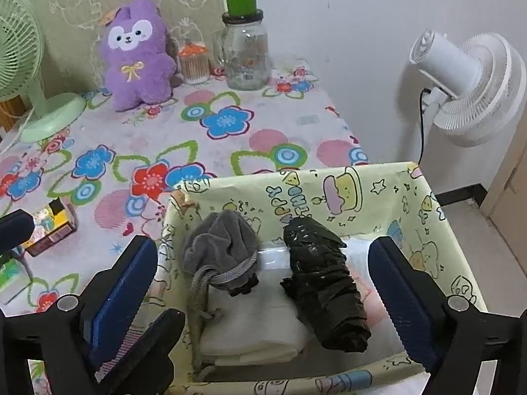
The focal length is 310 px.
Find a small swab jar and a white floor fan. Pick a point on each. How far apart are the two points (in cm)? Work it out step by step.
Small swab jar: pixel (194, 64), depth ≈ 57.2 cm
White floor fan: pixel (473, 86), depth ≈ 54.1 cm
Difference in the image plane ≈ 59.8 cm
Depth difference = 57.2 − 54.1 = 3.1 cm
Straight-line distance = √(difference in the image plane² + depth difference²) = √(59.8² + 3.1²) = 59.9 cm
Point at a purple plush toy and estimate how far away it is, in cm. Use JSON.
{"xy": [136, 57], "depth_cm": 50.5}
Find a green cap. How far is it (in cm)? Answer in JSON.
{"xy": [241, 0], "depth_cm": 46.2}
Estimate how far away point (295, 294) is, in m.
0.207
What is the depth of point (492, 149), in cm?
99.3
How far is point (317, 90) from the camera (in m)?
0.543
